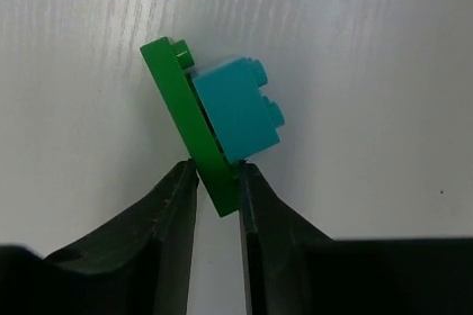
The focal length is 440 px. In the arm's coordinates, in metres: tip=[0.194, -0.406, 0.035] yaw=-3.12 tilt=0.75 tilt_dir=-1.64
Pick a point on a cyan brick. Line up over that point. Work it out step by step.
Cyan brick: pixel (238, 108)
Where the gripper would land: (216, 170)
Gap right in the picture ≈ 0.007 m
Gap up in the picture ≈ 0.022 m
Picture right, in the arm's axes = (cos(yaw), sin(yaw)) = (cos(-3.12), sin(-3.12)) = (-1.000, -0.022)
Picture up, in the arm's axes = (-sin(yaw), cos(yaw)) = (0.022, -1.000)
Move = gap right × picture right + gap up × picture up = 0.007 × (-1.000, -0.022) + 0.022 × (0.022, -1.000) = (-0.007, -0.022) m
Goal = tip + move = (0.194, -0.406) + (-0.007, -0.022) = (0.187, -0.428) m
Distance to move = √((-0.007)² + (-0.022)²) = 0.023 m
Already lined up (within 0.02 m)? 0.023 ≥ 0.02, so no
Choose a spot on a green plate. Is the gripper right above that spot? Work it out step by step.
Green plate: pixel (173, 97)
Where the gripper would land: (216, 170)
Gap right in the picture ≈ -0.013 m
Gap up in the picture ≈ 0.025 m
Picture right, in the arm's axes = (cos(yaw), sin(yaw)) = (cos(-3.12), sin(-3.12)) = (-1.000, -0.022)
Picture up, in the arm's axes = (-sin(yaw), cos(yaw)) = (0.022, -1.000)
Move = gap right × picture right + gap up × picture up = -0.013 × (-1.000, -0.022) + 0.025 × (0.022, -1.000) = (0.014, -0.025) m
Goal = tip + move = (0.194, -0.406) + (0.014, -0.025) = (0.208, -0.431) m
Distance to move = √(0.014² + (-0.025)²) = 0.029 m
Lined up (within 0.02 m)? 0.029 ≥ 0.02, so no
